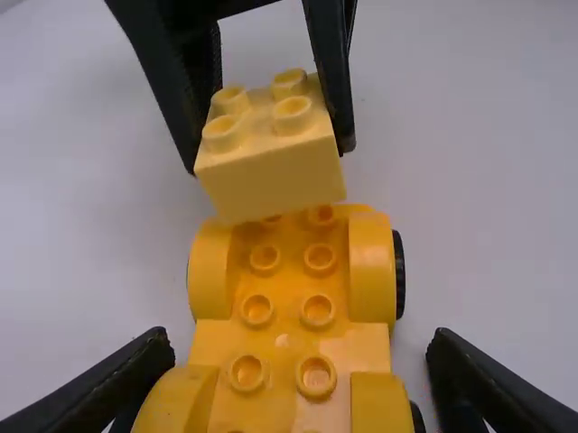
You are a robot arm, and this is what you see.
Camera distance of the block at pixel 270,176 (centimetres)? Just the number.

8.2

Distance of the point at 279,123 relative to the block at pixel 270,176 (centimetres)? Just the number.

1.2

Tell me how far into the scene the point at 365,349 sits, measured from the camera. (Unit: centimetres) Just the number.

8.0

